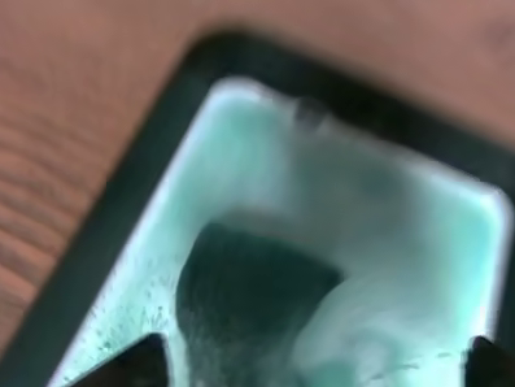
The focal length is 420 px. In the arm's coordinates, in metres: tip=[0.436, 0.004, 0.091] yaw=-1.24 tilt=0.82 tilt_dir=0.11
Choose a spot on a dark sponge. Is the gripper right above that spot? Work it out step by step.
Dark sponge: pixel (243, 300)
Where the gripper would land: (262, 356)
Error right in the image ≈ -0.010 m
Error up in the image ≈ 0.023 m
Image right, in the arm's axes = (cos(yaw), sin(yaw)) = (cos(-1.24), sin(-1.24)) = (0.325, -0.946)
Image up, in the arm's axes = (-sin(yaw), cos(yaw)) = (0.946, 0.325)
Move = error right × image right + error up × image up = -0.010 × (0.325, -0.946) + 0.023 × (0.946, 0.325) = (0.019, 0.017) m
New position = tip + move = (0.436, 0.004) + (0.019, 0.017) = (0.455, 0.021) m
Length of the move = √(0.019² + 0.017²) = 0.025 m
Lined up (within 0.02 m)? 0.025 ≥ 0.02, so no
